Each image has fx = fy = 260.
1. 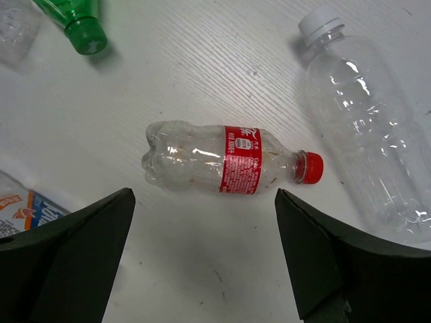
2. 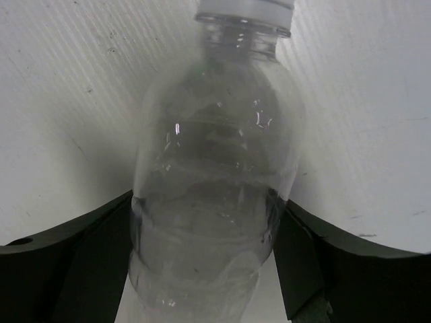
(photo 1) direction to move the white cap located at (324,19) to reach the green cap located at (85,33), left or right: left
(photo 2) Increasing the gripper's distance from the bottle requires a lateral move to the left.
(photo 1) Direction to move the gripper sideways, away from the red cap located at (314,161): left.
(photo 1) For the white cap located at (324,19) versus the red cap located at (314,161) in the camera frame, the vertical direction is up.
